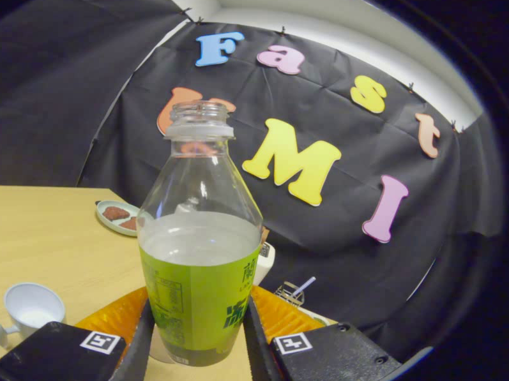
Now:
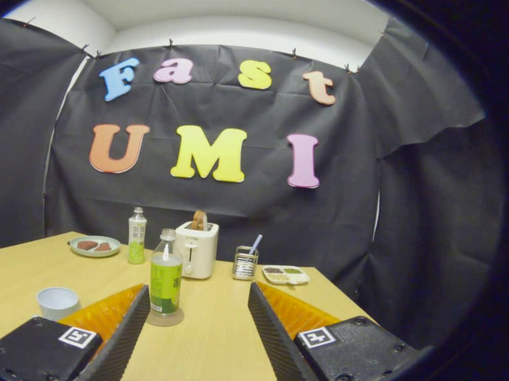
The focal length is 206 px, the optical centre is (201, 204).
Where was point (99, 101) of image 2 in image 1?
[189, 64]
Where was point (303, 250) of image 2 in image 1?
[335, 301]
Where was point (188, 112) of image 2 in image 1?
[284, 106]
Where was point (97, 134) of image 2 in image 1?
[174, 96]
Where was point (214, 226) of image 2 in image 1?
[270, 249]
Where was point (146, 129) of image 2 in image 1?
[232, 108]
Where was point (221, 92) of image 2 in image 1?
[328, 99]
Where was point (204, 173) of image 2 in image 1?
[279, 180]
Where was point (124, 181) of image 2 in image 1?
hidden
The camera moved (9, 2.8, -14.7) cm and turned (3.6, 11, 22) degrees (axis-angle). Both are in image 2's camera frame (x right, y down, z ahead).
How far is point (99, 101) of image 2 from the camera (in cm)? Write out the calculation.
Same point in image 1: (189, 64)
Lens distortion: too large to triangulate
Estimated depth ≈ 96.8 cm
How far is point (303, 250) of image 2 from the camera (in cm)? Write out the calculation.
Same point in image 1: (335, 301)
Lens distortion: too large to triangulate
Estimated depth ≈ 82.6 cm
